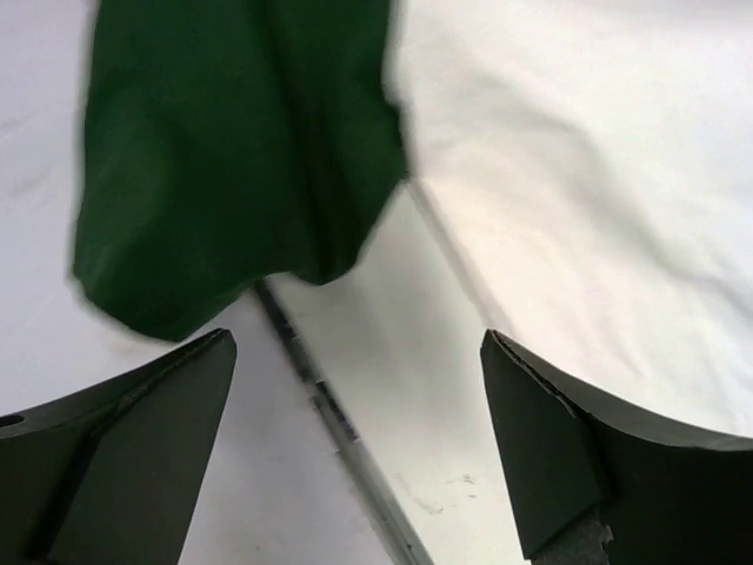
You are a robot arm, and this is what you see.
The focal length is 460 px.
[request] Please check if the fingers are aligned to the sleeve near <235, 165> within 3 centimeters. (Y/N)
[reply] N
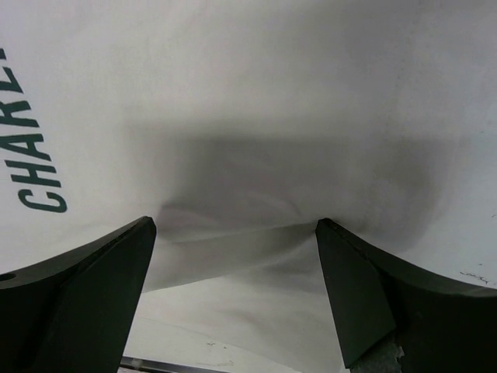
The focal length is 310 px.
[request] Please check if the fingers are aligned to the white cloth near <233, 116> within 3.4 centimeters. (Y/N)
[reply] N
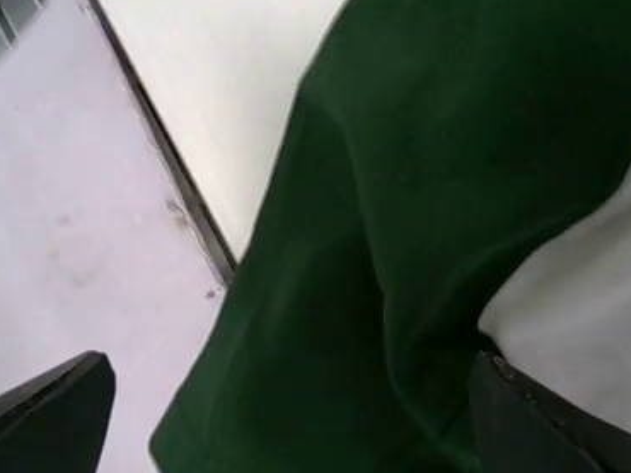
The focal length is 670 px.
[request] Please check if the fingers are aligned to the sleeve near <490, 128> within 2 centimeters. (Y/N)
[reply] N
